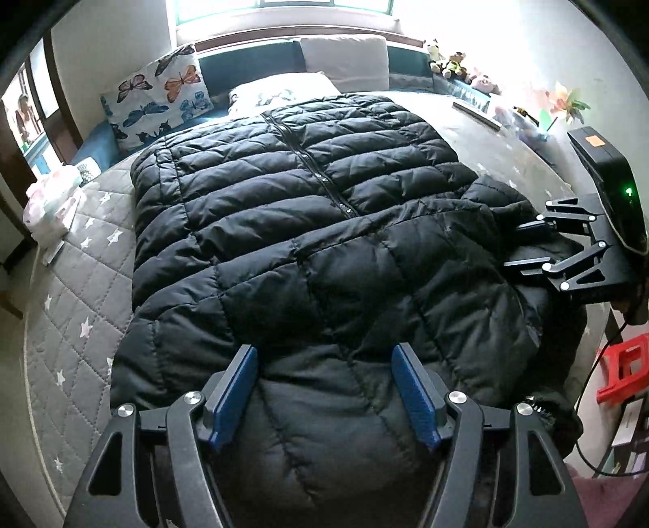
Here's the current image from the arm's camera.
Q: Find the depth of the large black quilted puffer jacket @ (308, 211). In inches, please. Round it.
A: Around 9 in
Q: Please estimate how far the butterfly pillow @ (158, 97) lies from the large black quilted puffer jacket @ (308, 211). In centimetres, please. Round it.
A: Around 155 cm
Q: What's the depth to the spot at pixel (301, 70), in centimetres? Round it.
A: Around 125 cm
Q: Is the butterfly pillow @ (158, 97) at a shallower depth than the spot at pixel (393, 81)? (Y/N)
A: Y
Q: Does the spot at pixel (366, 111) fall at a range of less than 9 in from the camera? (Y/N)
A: N
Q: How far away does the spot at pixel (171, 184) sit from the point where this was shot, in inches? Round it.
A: Around 9 in
